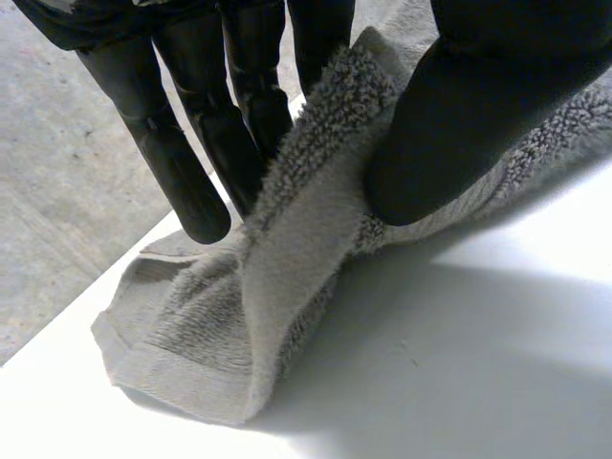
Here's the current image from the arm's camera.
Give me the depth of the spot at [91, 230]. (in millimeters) Roughly 560 mm.
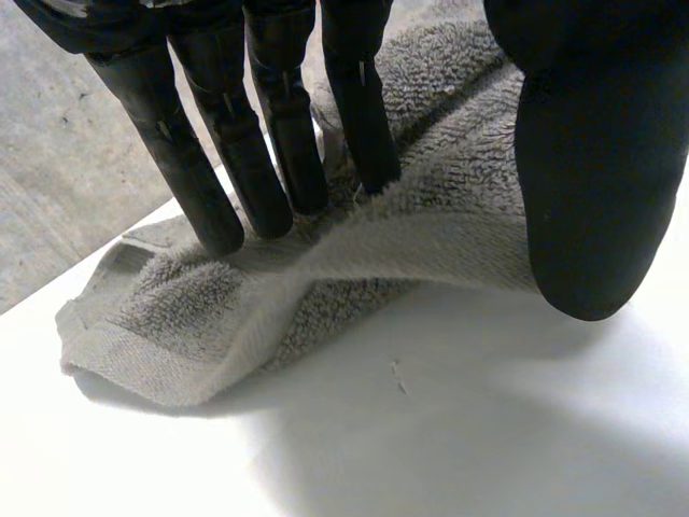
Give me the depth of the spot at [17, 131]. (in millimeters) Roughly 502 mm.
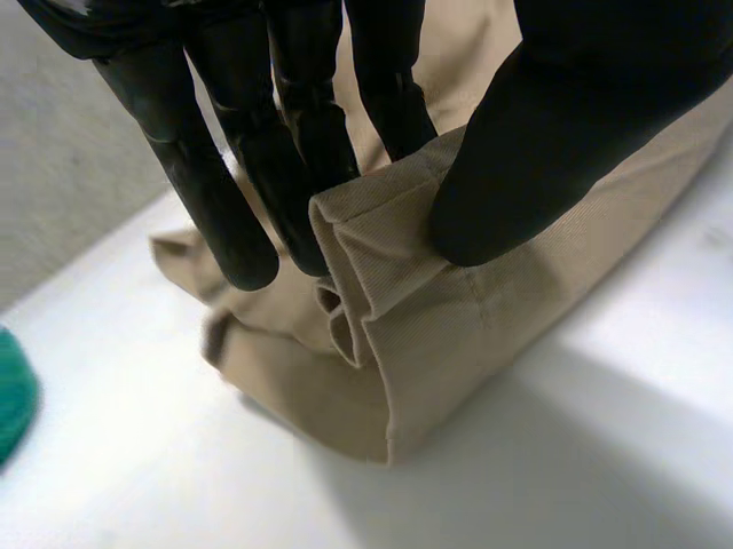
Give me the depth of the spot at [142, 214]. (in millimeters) Roughly 635 mm.
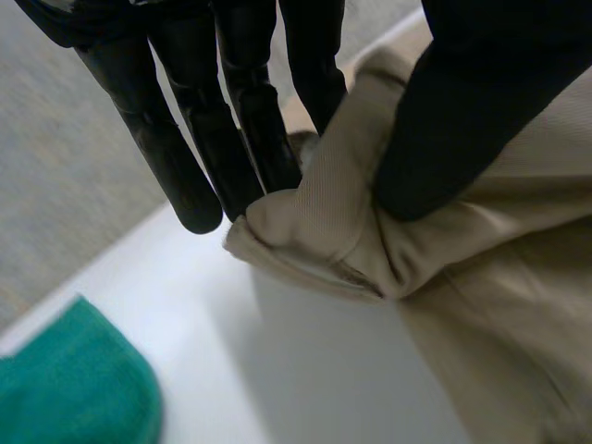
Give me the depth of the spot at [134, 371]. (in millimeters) Roughly 222 mm.
